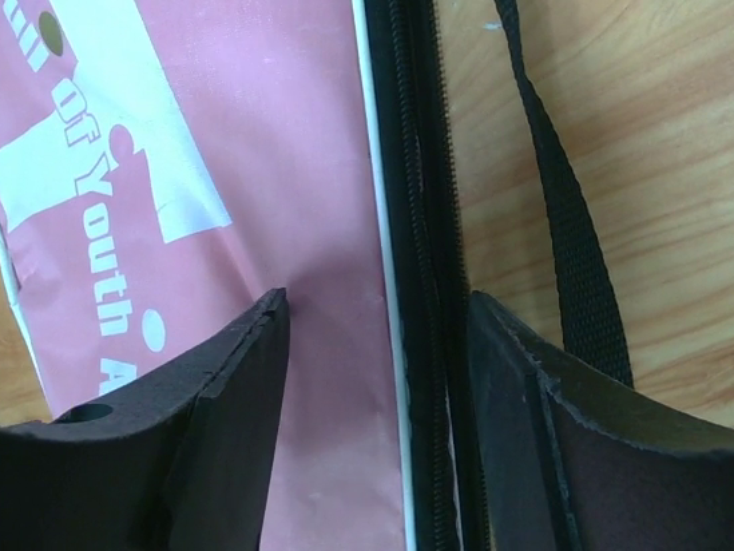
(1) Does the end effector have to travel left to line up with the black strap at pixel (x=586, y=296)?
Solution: no
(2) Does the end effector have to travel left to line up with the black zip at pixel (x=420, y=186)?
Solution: no
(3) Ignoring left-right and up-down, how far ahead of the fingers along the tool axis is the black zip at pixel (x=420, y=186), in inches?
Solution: 1.0 inches
